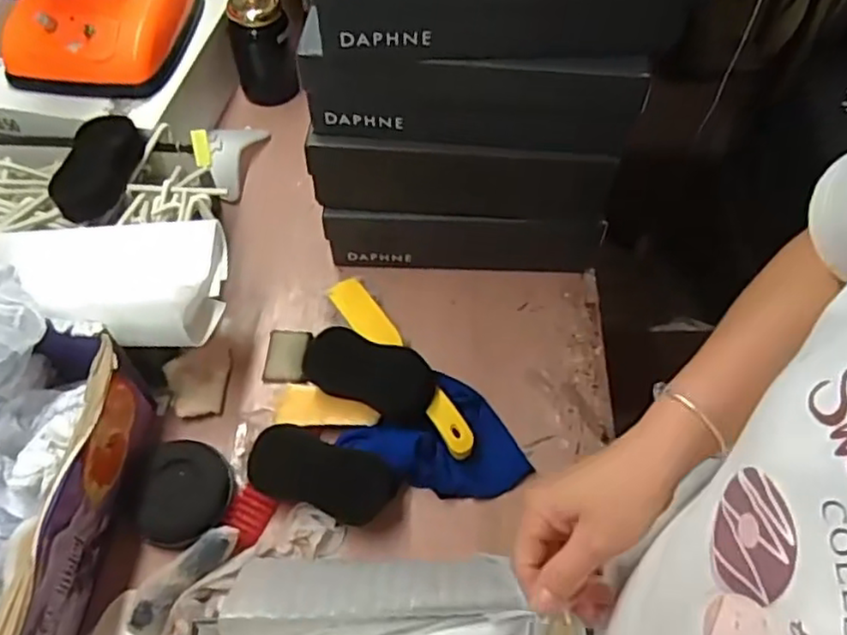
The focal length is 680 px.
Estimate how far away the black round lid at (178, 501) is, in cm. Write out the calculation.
Edges: (178, 439), (178, 550)
Real size ~ 10.1 cm
Apparent size = 550 - 439 = 111 px
Distance from the camera = focal length * real size / apparent size = 680 * 10.1 / 111 = 61.9 cm
